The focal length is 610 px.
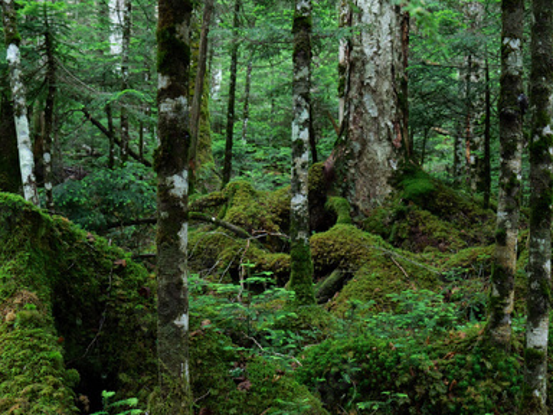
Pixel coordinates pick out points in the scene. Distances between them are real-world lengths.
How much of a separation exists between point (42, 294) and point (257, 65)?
17.7 m

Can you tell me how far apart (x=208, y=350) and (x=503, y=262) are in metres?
2.70

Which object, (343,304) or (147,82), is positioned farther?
(147,82)

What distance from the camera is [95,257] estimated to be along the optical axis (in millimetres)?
5090

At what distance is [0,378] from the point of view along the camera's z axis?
4.20 meters

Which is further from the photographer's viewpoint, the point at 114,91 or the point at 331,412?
the point at 114,91

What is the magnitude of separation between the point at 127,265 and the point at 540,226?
130 inches

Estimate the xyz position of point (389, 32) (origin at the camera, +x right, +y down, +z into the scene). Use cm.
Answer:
(197, -293, 1040)

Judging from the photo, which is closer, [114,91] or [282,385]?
[282,385]

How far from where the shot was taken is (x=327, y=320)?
266 inches

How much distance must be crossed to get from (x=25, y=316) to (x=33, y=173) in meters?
6.69

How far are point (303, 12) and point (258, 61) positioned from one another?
15479mm

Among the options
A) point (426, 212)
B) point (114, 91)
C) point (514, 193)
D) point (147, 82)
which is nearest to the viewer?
point (514, 193)

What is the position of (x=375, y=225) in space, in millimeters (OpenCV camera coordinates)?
(1701, 319, 10102)

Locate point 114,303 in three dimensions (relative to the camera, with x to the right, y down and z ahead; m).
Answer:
(-1.24, 0.77, 4.97)

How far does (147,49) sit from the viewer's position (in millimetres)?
15494

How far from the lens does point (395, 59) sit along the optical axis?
1046 cm

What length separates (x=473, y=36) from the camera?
35.9 feet

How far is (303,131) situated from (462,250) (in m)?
3.23

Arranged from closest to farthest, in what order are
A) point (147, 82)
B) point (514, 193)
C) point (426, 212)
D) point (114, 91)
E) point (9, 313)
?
point (9, 313), point (514, 193), point (426, 212), point (114, 91), point (147, 82)

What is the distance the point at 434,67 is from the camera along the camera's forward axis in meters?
13.1

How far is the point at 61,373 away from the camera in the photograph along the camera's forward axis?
4266 millimetres

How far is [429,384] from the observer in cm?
530
